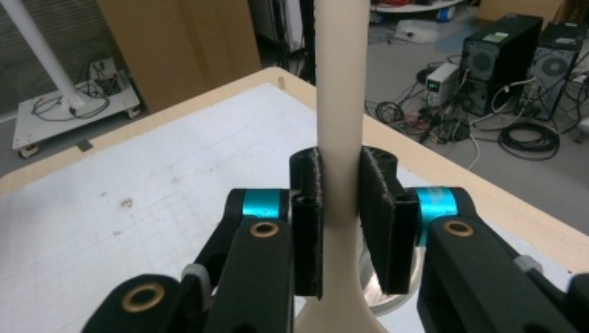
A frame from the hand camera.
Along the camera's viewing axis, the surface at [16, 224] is 0.492m out.
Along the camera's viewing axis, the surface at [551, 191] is 1.189m out.
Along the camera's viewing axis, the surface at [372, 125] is 0.569m out.
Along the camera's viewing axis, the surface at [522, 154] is 1.353m out.
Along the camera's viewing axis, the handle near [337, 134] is 0.101m out.
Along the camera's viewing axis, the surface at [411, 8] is 2.473m out.
